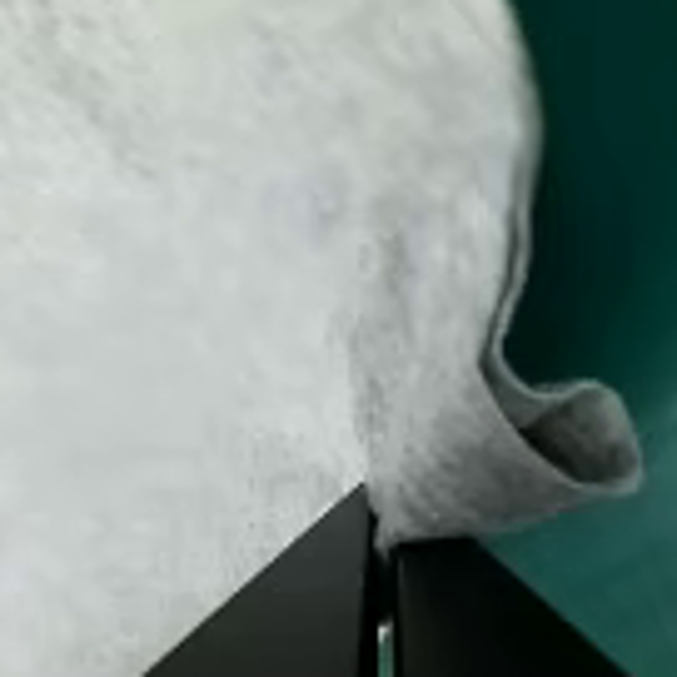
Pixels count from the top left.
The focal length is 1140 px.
- range to pixel (x=311, y=629): 4.6 in
- camera-to-pixel (x=435, y=624) distance: 4.7 in
- relative depth pixel (x=405, y=569) wrt pixel (x=331, y=654): 0.8 in
- 3D dist pixel (x=355, y=584) to pixel (x=331, y=654): 0.6 in
